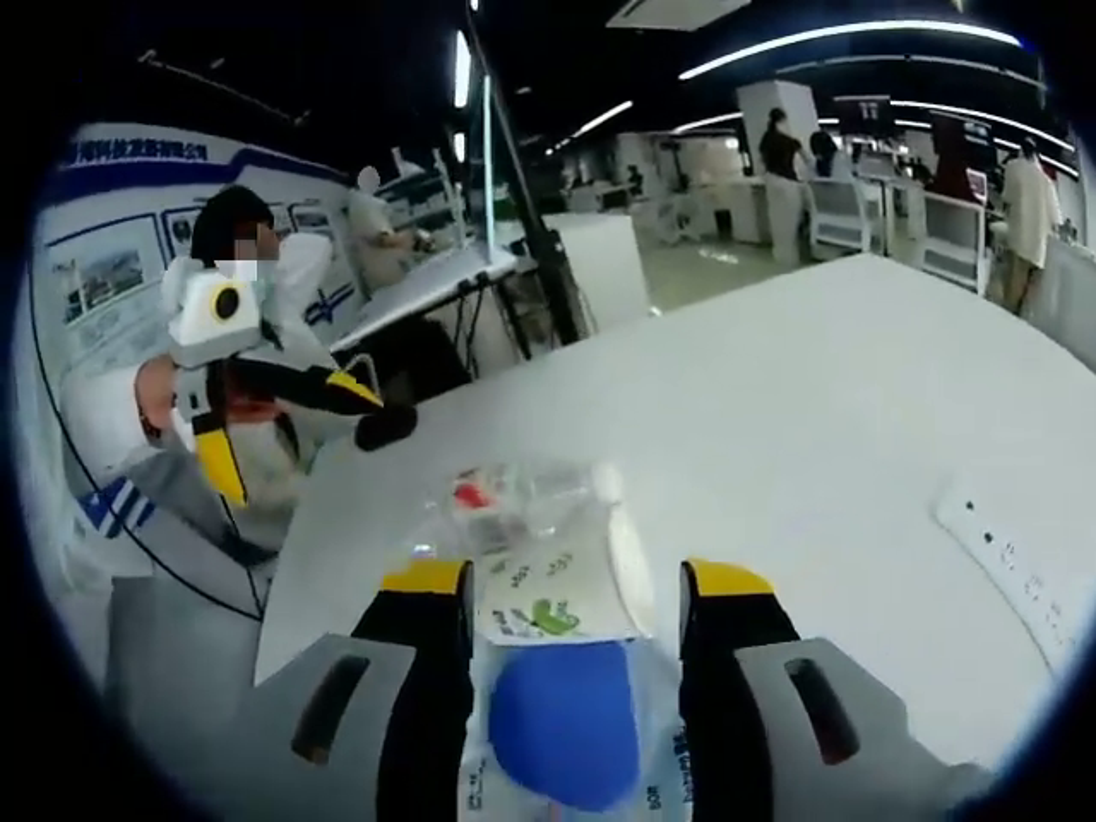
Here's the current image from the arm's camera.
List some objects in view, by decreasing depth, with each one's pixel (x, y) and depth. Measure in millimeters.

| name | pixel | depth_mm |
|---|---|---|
| white chair | [658, 221] | 4155 |
| white chair | [690, 216] | 3981 |
| white chair | [839, 218] | 1673 |
| clear plastic bag | [482, 511] | 224 |

